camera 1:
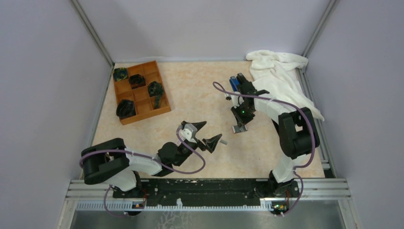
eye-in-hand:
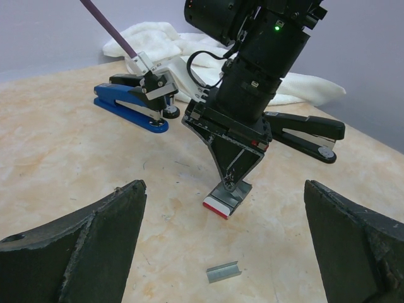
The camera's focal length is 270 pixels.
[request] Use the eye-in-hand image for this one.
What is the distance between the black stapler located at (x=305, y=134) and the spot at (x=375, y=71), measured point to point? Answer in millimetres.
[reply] 264
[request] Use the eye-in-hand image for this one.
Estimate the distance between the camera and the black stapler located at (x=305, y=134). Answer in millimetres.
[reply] 468
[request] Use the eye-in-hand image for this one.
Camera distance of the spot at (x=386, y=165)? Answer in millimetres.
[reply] 480
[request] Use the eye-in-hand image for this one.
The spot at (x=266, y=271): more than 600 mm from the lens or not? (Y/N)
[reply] N
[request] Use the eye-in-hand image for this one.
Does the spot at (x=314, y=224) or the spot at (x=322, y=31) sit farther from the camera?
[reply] spot at (x=322, y=31)
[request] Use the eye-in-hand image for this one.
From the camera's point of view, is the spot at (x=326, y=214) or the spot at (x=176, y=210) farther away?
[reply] spot at (x=176, y=210)
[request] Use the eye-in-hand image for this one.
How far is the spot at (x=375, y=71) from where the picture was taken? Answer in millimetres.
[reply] 564
